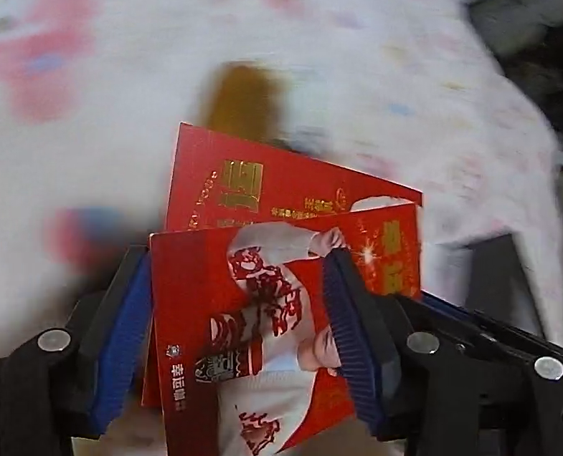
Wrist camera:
Can you see a red paper bag?
Answer:
yes
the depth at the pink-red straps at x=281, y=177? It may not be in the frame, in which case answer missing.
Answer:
missing
What's nearer the camera in this picture, point x=188, y=446 or point x=506, y=41?
Answer:
point x=188, y=446
